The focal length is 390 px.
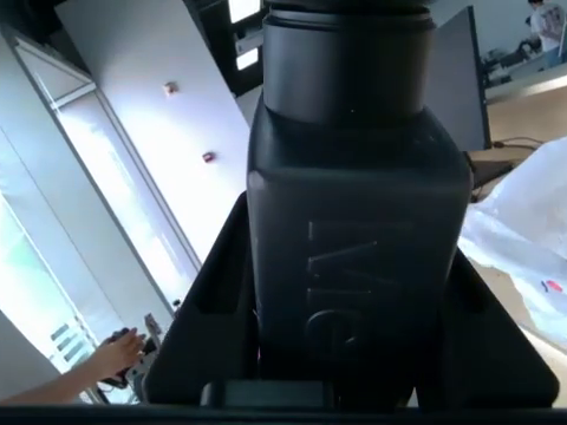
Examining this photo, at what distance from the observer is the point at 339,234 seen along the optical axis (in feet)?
0.209

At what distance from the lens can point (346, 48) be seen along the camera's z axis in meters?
0.061

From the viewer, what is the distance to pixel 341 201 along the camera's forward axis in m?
0.061

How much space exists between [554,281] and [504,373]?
0.937 ft

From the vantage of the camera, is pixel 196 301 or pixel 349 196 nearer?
pixel 349 196

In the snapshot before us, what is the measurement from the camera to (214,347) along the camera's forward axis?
72 millimetres

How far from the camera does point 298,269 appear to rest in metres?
0.068

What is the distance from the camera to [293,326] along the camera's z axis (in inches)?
2.97

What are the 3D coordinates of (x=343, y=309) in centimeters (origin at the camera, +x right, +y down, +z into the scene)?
(1.1, 1.9, 7.3)

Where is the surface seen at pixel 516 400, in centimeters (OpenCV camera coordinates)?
(3.9, 3.2, 6.3)

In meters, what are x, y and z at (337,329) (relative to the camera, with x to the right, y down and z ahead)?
(0.011, 0.023, 0.076)

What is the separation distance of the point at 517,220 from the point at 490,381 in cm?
41.2

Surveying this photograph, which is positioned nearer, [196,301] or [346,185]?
[346,185]

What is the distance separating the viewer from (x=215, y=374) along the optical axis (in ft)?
0.223

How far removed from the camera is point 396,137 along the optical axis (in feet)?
0.217

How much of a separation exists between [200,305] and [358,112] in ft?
0.164

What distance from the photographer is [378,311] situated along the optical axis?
0.072 m
